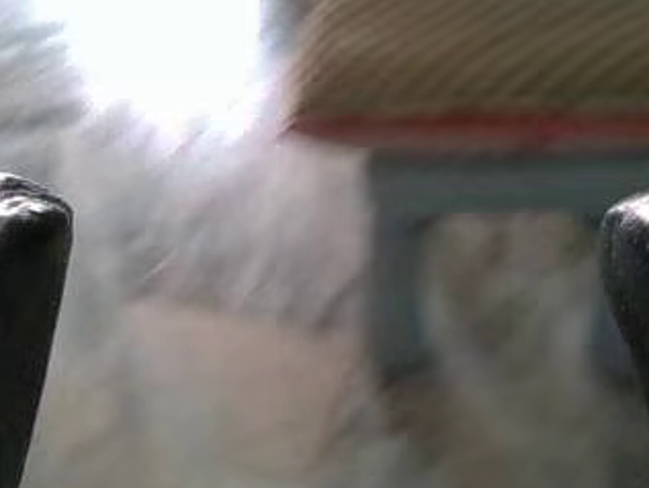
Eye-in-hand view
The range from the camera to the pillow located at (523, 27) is 80.4 centimeters.
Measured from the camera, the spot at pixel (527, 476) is 92.3 centimeters away.
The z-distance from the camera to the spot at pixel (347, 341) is 108.3 centimeters.
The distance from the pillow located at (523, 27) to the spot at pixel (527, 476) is 47.0 centimeters.
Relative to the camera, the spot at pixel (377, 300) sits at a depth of 97.7 centimeters.
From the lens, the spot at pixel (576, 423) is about 95.6 centimeters away.
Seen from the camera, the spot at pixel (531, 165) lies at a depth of 84.1 centimeters.
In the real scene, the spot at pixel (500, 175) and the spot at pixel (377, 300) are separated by 22.0 centimeters, point to point.
